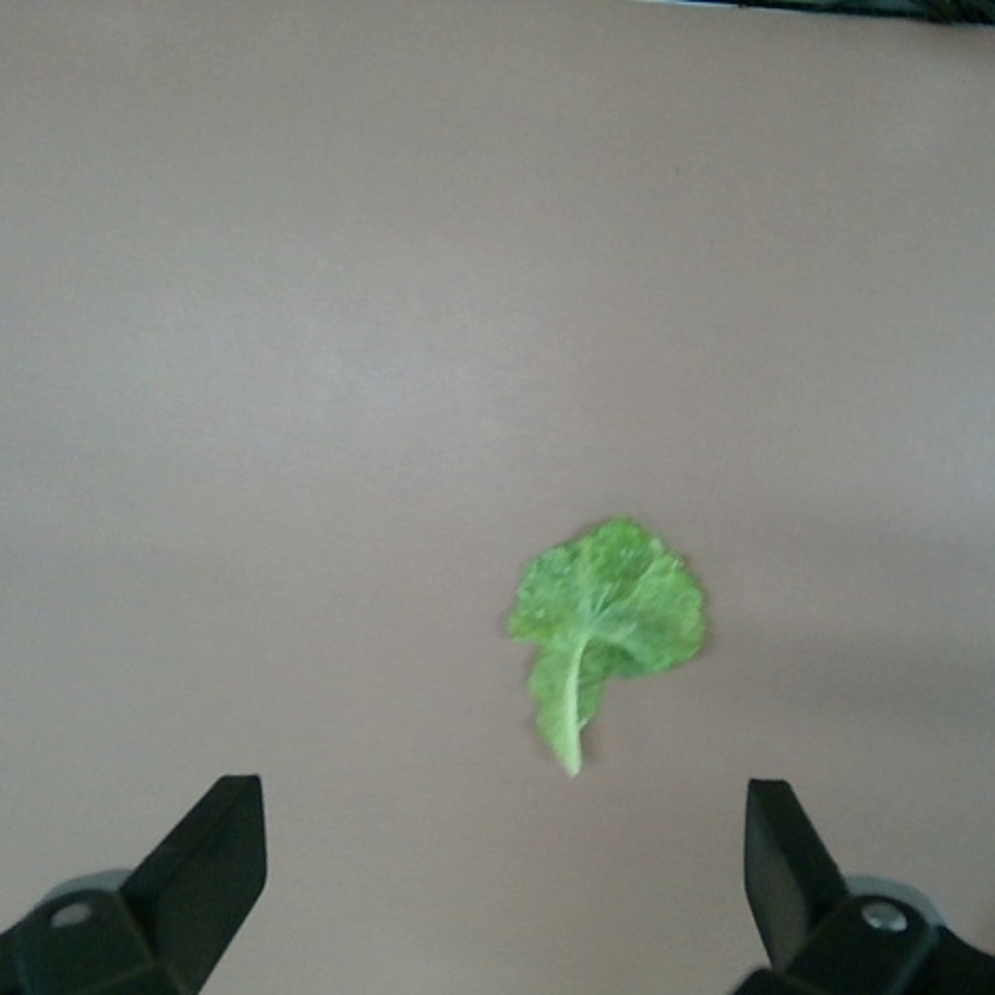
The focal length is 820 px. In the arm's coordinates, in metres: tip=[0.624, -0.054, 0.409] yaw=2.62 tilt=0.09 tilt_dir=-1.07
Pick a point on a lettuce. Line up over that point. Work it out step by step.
Lettuce: at (607, 617)
Where the gripper would land: (589, 583)
Error right in the picture ≈ 0.012 m
Error up in the picture ≈ -0.022 m
Picture right, in the arm's axes = (cos(yaw), sin(yaw)) = (cos(2.62), sin(2.62)) = (-0.867, 0.498)
Picture up, in the arm's axes = (-sin(yaw), cos(yaw)) = (-0.498, -0.867)
Move = error right · picture right + error up · picture up = 0.012 · (-0.867, 0.498) + (-0.022) · (-0.498, -0.867) = (0.001, 0.025) m
Goal = tip + move = (0.624, -0.054) + (0.001, 0.025) = (0.625, -0.029) m
Length of the move = √(0.001² + 0.025²) = 0.025 m
Lined up before moving (within 0.02 m)? 0.025 ≥ 0.02, so no
